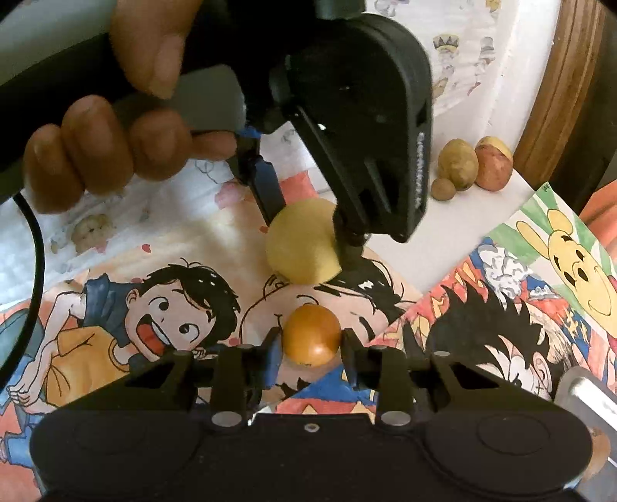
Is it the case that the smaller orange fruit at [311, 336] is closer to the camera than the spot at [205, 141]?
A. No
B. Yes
A
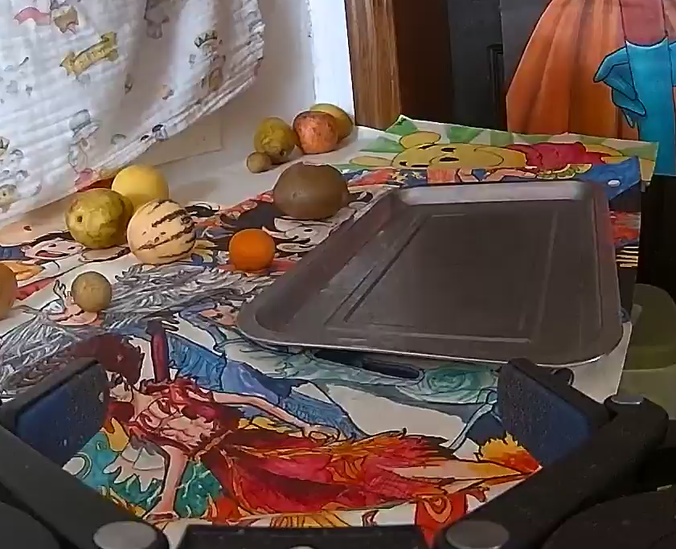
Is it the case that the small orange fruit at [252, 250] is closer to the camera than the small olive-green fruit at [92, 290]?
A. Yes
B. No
B
